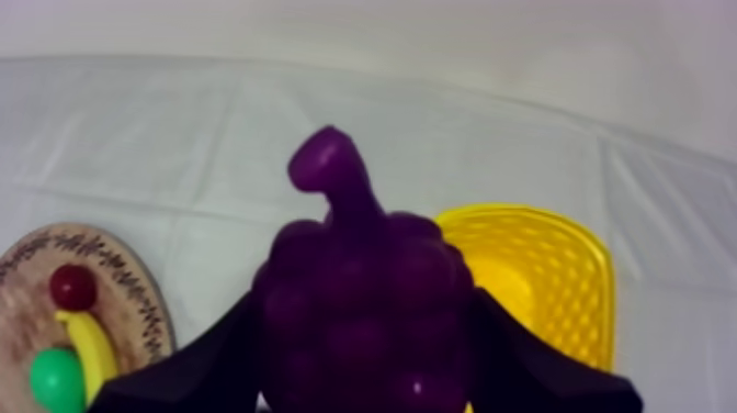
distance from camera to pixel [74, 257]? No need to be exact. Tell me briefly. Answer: Depth: 365 millimeters.
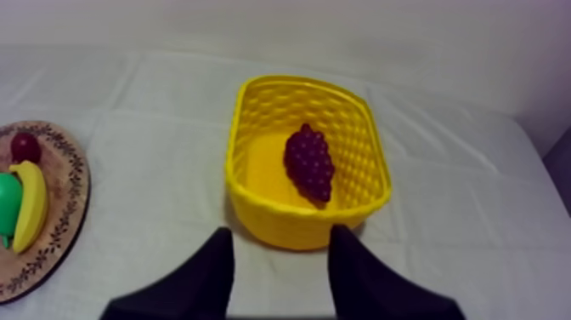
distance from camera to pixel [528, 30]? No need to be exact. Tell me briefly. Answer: Depth: 558 millimeters.
